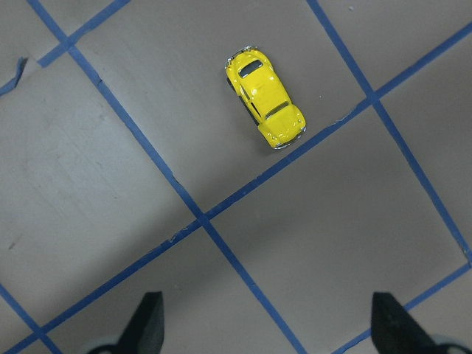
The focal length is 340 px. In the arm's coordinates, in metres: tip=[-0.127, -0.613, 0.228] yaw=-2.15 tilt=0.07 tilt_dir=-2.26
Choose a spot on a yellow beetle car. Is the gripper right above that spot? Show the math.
Yellow beetle car: at (279, 119)
Spot straight below the gripper: (235, 202)
Gap right in the picture ≈ 0.046 m
Gap up in the picture ≈ 0.094 m
Picture right, in the arm's axes = (cos(yaw), sin(yaw)) = (cos(-2.15), sin(-2.15)) = (-0.547, -0.837)
Picture up, in the arm's axes = (-sin(yaw), cos(yaw)) = (0.837, -0.547)
Move = gap right × picture right + gap up × picture up = 0.046 × (-0.547, -0.837) + 0.094 × (0.837, -0.547) = (0.054, -0.090) m
New position = tip + move = (-0.127, -0.613) + (0.054, -0.090) = (-0.073, -0.703) m
Distance to move = √(0.054² + (-0.090)²) = 0.105 m
Lined up (within 0.02 m)? 0.105 ≥ 0.02, so no
